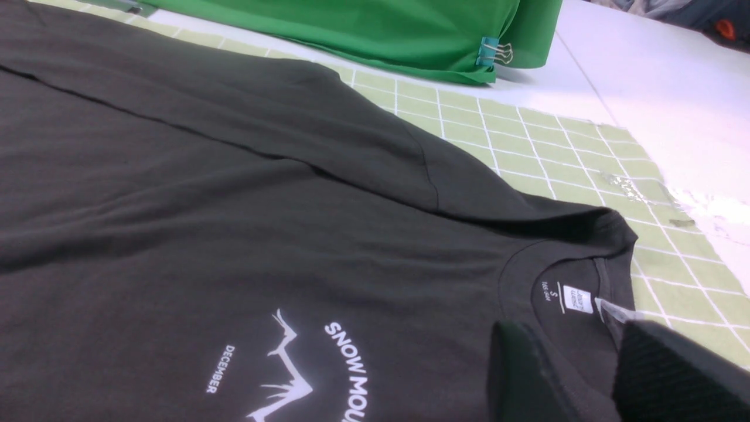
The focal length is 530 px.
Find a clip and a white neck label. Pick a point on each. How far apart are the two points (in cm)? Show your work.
Clip: at (490, 52), depth ≈ 64.4 cm
White neck label: at (577, 298), depth ≈ 36.8 cm
Offset in the image plane ≈ 25.7 cm
Depth offset = 64.4 - 36.8 = 27.6 cm
Distance = sqrt(offset in the image plane^2 + depth offset^2) = sqrt(25.7^2 + 27.6^2) = 37.7 cm
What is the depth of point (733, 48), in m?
1.218
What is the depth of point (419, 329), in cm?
31.1
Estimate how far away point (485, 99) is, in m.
0.626
